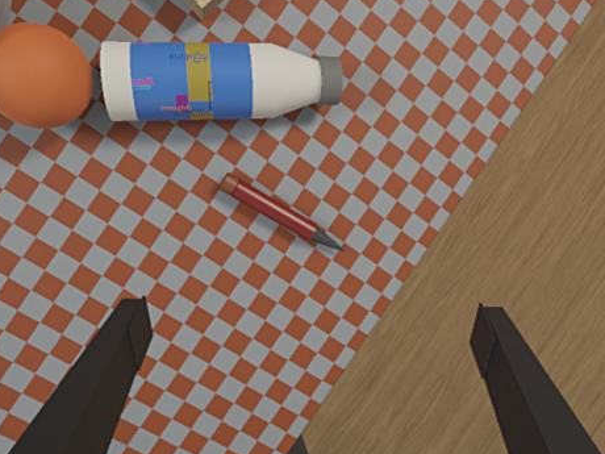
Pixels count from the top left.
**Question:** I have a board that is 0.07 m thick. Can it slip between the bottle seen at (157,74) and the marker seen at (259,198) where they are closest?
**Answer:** Nope

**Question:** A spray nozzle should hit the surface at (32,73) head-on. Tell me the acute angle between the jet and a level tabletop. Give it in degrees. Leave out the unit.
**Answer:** 79

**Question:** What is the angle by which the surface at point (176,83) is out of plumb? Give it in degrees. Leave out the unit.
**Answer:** 79

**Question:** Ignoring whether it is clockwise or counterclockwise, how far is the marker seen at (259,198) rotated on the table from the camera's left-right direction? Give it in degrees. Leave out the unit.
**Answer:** 31

